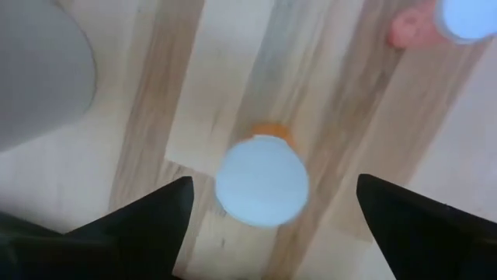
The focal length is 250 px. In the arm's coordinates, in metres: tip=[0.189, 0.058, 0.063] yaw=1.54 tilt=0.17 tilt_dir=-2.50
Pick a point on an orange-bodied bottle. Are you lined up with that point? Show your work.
Orange-bodied bottle: pixel (262, 180)
Going straight down, the gripper lands at: (274, 183)
Error right in the picture ≈ -0.005 m
Error up in the picture ≈ 0.001 m
Picture right, in the arm's axes = (cos(yaw), sin(yaw)) = (cos(1.54), sin(1.54)) = (0.031, 1.000)
Picture up, in the arm's axes = (-sin(yaw), cos(yaw)) = (-1.000, 0.031)
Move = error right * picture right + error up * picture up = -0.005 * (0.031, 1.000) + 0.001 * (-1.000, 0.031) = (-0.001, -0.005) m
Target = tip + move = (0.189, 0.058) + (-0.001, -0.005) = (0.188, 0.053) m
Length of the move = sqrt((-0.001)^2 + (-0.005)^2) = 0.005 m
Lined up (within 0.02 m)? 0.005 < 0.02, so yes
